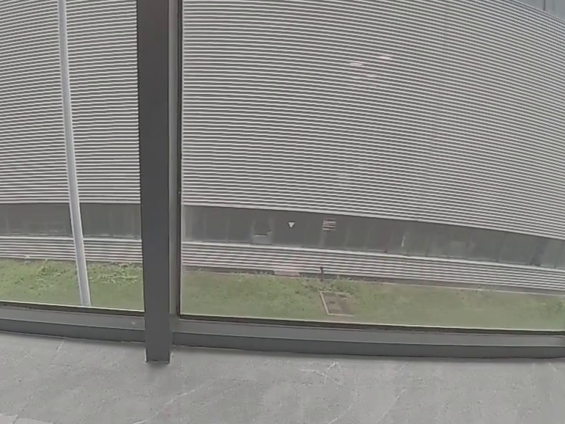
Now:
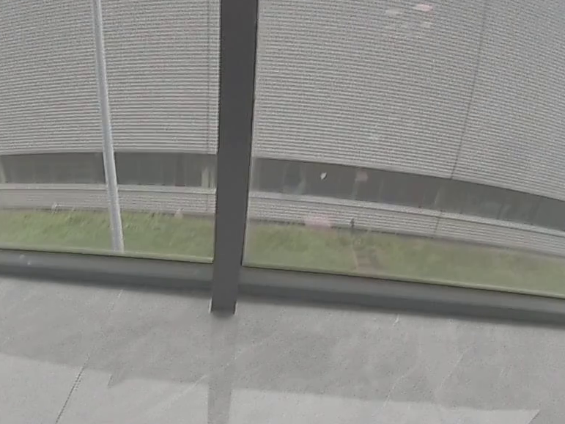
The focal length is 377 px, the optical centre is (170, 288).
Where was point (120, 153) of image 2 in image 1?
[87, 204]
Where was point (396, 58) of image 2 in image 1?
[357, 107]
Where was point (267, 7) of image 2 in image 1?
[231, 62]
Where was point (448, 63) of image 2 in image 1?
[408, 109]
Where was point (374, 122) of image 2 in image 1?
[337, 169]
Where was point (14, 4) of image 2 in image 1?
out of view
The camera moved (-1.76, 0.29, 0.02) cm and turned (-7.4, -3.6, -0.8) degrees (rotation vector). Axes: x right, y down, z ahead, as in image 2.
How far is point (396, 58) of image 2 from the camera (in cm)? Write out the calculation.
Same point in image 1: (357, 107)
Lens distortion: too large to triangulate
Depth by eye ≈ 74.0 cm
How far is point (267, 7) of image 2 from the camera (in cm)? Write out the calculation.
Same point in image 1: (231, 62)
Lens distortion: too large to triangulate
Depth by eye ≈ 73.2 cm
